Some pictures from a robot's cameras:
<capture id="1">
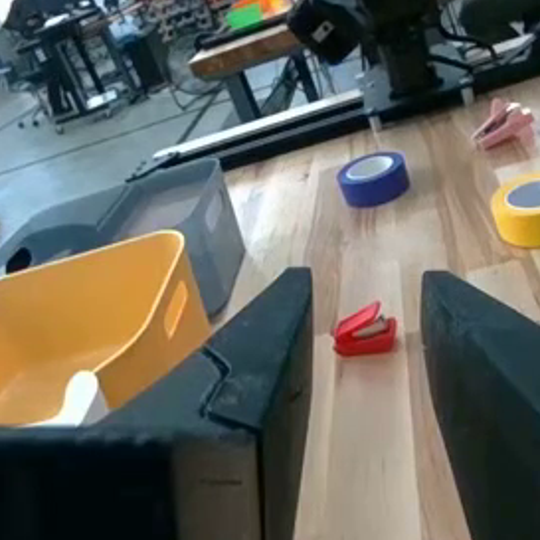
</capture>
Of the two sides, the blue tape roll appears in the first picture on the right.
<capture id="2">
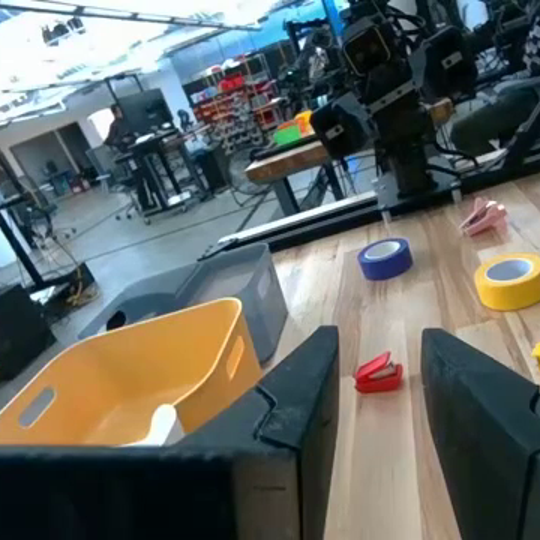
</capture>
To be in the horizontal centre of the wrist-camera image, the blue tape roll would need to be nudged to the left.
